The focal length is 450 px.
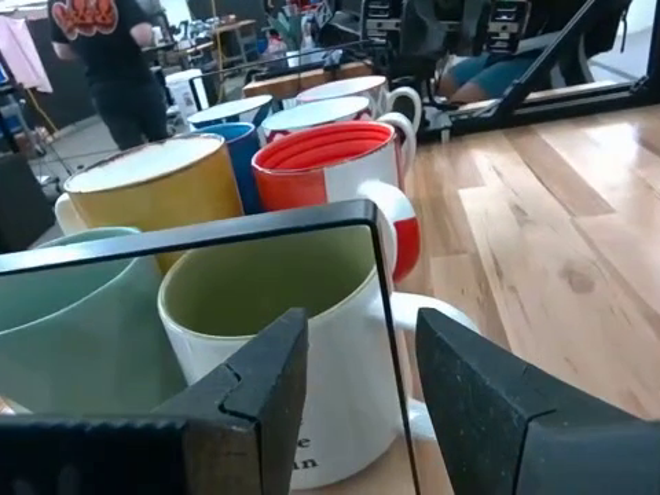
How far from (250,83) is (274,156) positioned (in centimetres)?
173.4

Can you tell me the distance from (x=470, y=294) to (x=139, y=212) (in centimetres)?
24.8

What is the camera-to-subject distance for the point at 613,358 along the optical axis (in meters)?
0.270

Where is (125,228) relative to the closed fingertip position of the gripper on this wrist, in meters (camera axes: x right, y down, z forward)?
(-0.116, -0.030, 0.122)

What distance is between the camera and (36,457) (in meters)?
0.035

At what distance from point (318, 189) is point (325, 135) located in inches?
3.15

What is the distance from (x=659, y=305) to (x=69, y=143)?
17.030ft

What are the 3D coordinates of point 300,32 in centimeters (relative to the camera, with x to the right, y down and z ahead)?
(-12.9, -93.9, 194.3)

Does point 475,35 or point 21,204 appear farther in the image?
point 21,204

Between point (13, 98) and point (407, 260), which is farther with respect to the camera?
point (13, 98)

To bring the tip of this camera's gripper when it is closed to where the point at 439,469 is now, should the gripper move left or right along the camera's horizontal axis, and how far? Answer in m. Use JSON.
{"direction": "right", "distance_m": 0.048}

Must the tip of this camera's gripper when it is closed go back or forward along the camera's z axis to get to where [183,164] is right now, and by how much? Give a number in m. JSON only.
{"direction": "forward", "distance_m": 0.126}

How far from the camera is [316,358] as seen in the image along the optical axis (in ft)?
0.503

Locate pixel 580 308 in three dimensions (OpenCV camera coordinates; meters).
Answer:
(0.177, 0.043, 0.313)

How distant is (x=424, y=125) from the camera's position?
70.0 cm

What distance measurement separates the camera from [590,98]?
2.177 ft

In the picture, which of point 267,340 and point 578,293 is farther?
point 578,293

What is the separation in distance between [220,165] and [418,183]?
0.357m

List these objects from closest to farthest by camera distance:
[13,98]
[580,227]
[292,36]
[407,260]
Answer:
1. [407,260]
2. [580,227]
3. [292,36]
4. [13,98]

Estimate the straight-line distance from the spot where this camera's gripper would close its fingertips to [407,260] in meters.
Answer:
0.118

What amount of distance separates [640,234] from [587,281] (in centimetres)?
8.5

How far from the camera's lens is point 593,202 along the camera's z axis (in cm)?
43.6

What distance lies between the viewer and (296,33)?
1.935 metres

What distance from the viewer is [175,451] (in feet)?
0.113

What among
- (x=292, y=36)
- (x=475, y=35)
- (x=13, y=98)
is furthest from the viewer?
(x=13, y=98)

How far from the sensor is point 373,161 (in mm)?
228

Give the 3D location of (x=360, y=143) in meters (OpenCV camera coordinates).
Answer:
(0.020, -0.067, 0.289)
